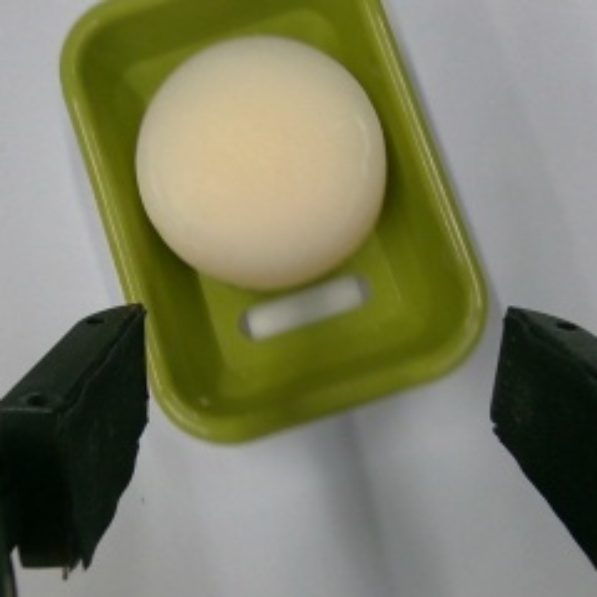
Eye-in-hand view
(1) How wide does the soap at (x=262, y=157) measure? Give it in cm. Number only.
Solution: 6.6
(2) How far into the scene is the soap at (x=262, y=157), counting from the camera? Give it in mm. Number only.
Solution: 134
